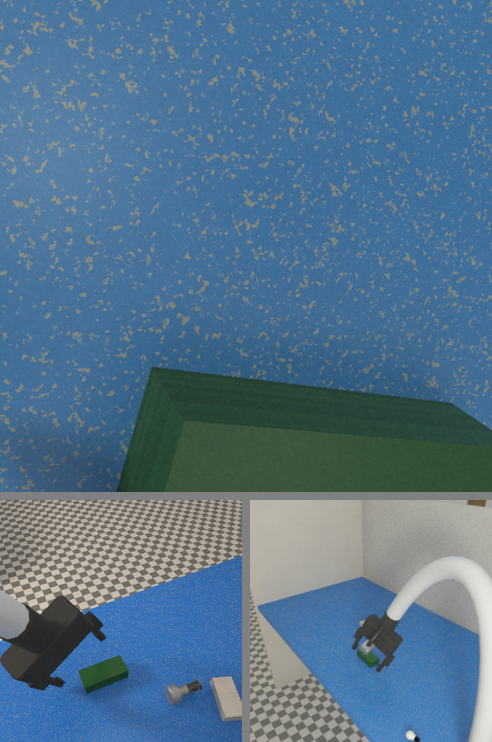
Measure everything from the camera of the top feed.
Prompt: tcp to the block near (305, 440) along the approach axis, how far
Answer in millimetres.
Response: about 14 millimetres

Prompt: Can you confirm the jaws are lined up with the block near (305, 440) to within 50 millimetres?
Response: yes

